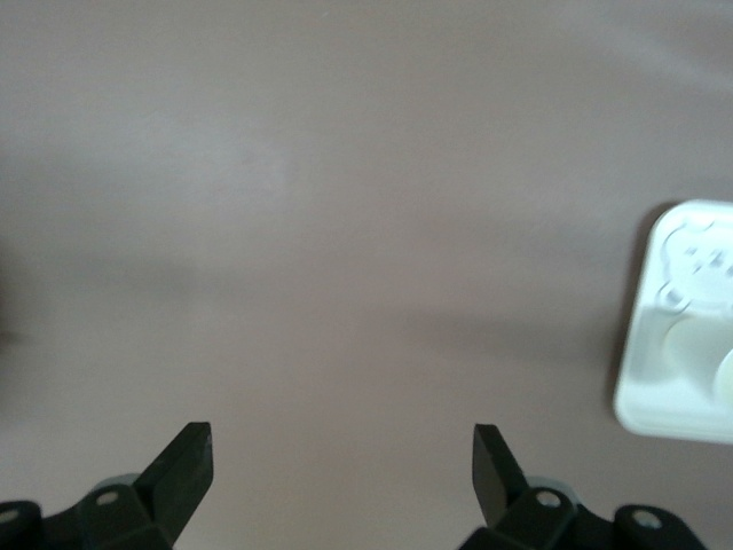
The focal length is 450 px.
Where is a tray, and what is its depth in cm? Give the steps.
Location: (675, 413)
Opposite edges: (672, 207), (672, 438)
Apparent size = 438 - 207 = 231 px
Actual size: about 22.4 cm
Depth = focal length * actual size / apparent size = 450 * 22.4 / 231 = 43.6 cm
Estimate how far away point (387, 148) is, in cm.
39.6
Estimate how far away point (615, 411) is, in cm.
43.4
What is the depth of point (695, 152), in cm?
38.9
